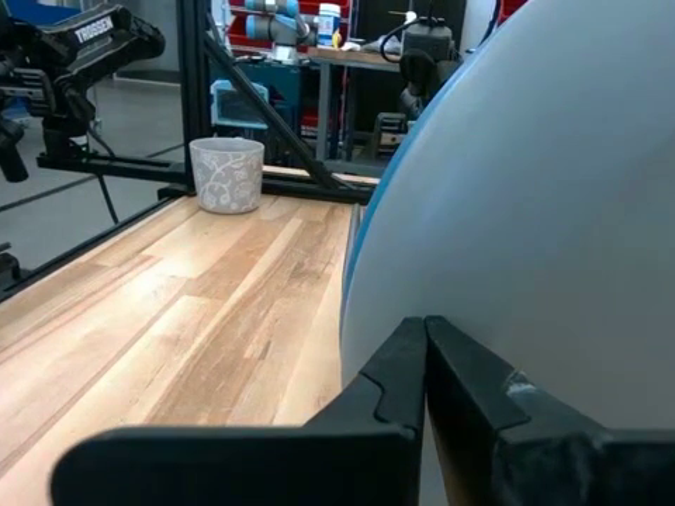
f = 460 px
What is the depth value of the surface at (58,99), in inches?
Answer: Looks like 31.4 inches.
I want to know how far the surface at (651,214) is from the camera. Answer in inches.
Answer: Maybe 3.3 inches.
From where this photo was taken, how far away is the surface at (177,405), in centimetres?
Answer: I'd say 32.9 centimetres.
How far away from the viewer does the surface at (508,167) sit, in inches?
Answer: 3.4 inches from the camera.
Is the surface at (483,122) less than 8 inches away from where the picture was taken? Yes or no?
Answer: yes
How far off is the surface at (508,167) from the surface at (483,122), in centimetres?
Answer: I'd say 1.1 centimetres.
